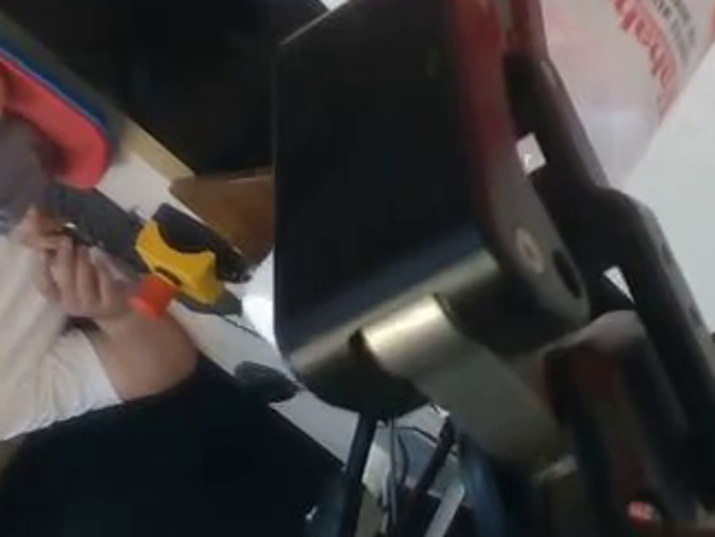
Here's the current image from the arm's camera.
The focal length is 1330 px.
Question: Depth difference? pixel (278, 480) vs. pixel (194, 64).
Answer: 0.76 metres.

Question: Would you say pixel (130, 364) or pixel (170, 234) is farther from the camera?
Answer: Pixel (130, 364).

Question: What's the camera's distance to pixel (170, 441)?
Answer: 2.66 metres.

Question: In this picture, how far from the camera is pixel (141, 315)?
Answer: 1.82 metres.

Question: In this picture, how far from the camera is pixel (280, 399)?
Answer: 1.86 metres.

